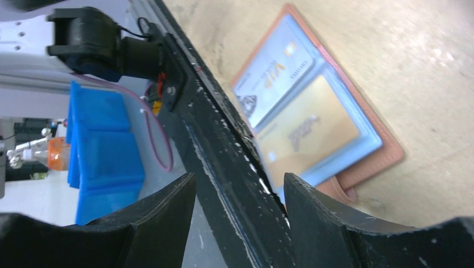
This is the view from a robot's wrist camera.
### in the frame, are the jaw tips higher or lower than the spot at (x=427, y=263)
higher

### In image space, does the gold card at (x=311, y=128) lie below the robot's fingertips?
no

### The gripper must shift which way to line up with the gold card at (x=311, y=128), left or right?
right

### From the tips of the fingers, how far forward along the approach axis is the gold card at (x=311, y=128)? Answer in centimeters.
4.8

